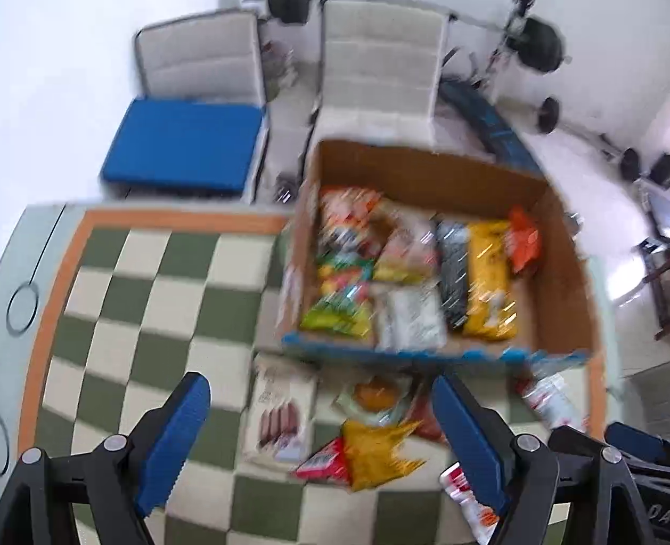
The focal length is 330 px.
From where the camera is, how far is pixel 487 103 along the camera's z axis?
1.483 meters

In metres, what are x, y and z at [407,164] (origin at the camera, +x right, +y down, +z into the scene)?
(0.091, -0.134, 0.384)

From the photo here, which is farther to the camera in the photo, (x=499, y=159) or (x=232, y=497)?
(x=499, y=159)

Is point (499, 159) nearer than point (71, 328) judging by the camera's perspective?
No

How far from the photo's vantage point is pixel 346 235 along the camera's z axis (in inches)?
15.09

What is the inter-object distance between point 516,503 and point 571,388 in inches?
16.72

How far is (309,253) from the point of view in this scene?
38.0 cm

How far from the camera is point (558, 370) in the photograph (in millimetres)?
296

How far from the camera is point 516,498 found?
0.053 m

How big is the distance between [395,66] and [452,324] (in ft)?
2.918

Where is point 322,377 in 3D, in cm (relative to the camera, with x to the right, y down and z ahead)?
(-1.3, 11.5, 34.8)

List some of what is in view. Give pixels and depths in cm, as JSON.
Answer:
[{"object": "yellow bag", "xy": [378, 450], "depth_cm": 28.2}, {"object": "cardboard box", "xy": [568, 264], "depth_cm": 32.7}, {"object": "green-and-cream checked mat", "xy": [146, 295], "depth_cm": 38.0}, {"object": "sausage pack", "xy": [280, 410], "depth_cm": 30.6}, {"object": "blue cushion", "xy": [184, 146], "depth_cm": 76.3}]

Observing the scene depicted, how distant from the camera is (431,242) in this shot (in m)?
0.373

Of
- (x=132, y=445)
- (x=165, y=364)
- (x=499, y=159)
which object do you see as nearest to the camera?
(x=132, y=445)

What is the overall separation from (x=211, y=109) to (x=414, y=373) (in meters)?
0.858

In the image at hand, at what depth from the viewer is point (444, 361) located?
10.63 inches

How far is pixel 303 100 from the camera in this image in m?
1.701

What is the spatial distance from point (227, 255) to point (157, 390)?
0.637ft
